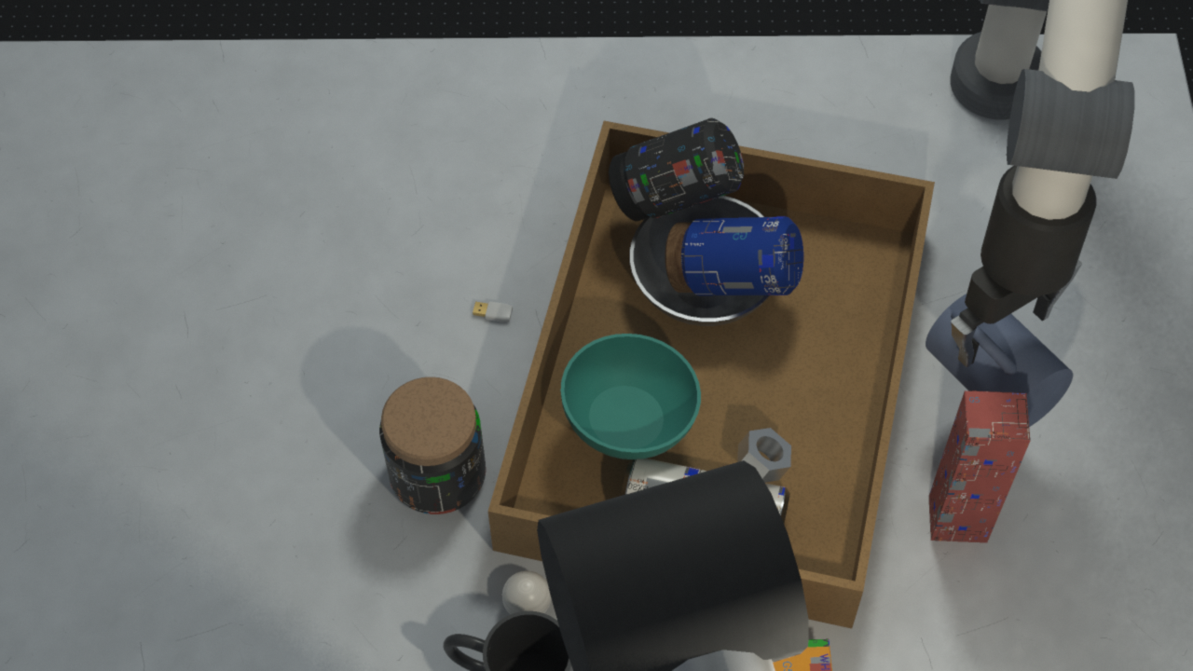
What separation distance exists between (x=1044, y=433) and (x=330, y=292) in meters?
0.640

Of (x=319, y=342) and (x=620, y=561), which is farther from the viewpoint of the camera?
(x=319, y=342)

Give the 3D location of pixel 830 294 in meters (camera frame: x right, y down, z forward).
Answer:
(0.210, -0.037, 1.636)

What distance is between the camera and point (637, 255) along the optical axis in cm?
161.4

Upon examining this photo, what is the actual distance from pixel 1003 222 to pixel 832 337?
32.6 cm

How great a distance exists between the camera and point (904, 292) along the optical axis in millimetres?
1603

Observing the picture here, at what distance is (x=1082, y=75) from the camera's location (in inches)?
48.13

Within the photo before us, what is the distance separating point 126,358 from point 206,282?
0.329ft

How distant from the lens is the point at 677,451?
61.19 inches

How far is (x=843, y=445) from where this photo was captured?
5.107ft

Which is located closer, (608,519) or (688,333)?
(608,519)

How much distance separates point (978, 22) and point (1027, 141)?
180.1 centimetres

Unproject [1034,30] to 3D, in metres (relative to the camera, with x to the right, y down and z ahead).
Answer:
(0.397, -0.277, 1.659)

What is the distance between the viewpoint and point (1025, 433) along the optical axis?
1359mm

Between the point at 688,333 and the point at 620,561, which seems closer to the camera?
the point at 620,561

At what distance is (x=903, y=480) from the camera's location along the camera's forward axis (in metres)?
1.542

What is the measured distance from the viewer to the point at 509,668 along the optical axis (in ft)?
4.767
